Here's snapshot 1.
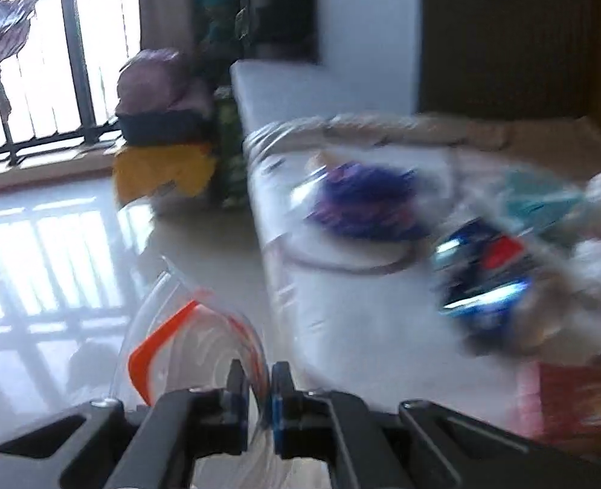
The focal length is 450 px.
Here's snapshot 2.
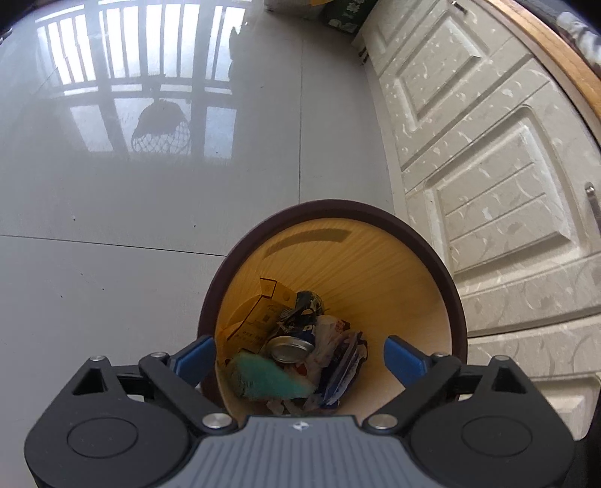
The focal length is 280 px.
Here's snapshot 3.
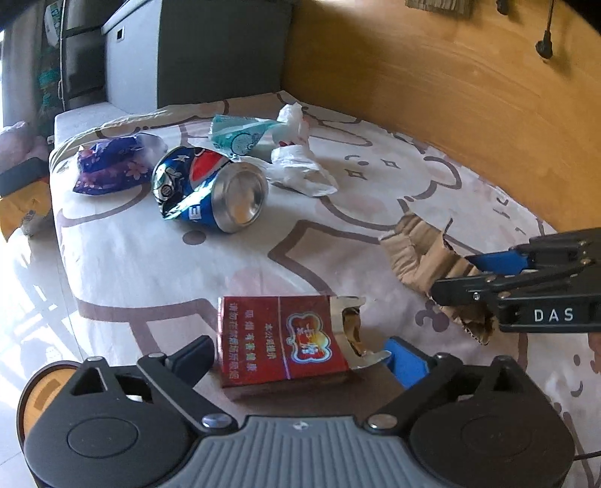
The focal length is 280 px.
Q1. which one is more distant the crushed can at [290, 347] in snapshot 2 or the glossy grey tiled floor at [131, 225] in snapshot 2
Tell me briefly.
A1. The glossy grey tiled floor is the farther one.

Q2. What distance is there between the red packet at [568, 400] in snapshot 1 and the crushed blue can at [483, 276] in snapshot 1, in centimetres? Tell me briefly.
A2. It's about 11.2 cm.

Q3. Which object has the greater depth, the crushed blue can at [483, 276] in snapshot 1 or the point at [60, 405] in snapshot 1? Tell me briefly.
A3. That would be the point at [60, 405] in snapshot 1.

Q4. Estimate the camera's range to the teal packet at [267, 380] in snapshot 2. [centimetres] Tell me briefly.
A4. Depth: 29.9 cm.

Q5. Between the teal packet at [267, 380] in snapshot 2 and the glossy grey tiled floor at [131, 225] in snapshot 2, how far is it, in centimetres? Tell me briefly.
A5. It comes to 34.3 cm.

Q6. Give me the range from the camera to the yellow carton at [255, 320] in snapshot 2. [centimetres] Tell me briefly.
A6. It's about 33.8 cm away.

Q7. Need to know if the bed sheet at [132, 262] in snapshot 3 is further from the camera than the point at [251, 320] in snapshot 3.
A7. Yes

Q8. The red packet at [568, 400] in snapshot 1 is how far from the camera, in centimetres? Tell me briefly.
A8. The red packet at [568, 400] in snapshot 1 sits about 21.0 cm away.

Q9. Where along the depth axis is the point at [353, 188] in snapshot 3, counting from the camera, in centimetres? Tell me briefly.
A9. 33.0 cm from the camera.

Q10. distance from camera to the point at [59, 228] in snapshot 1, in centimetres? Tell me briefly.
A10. Somewhere near 152.4 cm.

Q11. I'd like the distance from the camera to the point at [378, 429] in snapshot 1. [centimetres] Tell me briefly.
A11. Around 7.6 cm.

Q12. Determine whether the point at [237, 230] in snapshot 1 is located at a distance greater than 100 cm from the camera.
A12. Yes

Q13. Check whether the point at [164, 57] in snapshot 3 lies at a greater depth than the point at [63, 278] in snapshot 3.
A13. No

